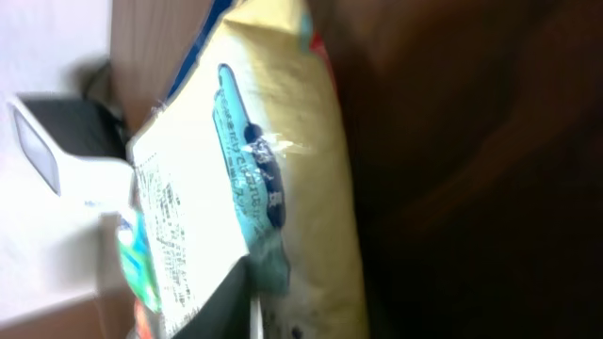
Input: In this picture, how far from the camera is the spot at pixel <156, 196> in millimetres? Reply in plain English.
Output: In camera coordinates, the spot at pixel <156, 196> has a depth of 153 mm.
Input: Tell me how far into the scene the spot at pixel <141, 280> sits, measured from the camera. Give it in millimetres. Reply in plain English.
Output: Measured from the camera, the spot at pixel <141, 280> is 215 mm away.
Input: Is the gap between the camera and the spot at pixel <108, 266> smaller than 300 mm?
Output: No.
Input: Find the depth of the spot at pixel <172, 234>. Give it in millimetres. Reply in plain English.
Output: The distance from the camera to the spot at pixel <172, 234> comes out to 144 mm.
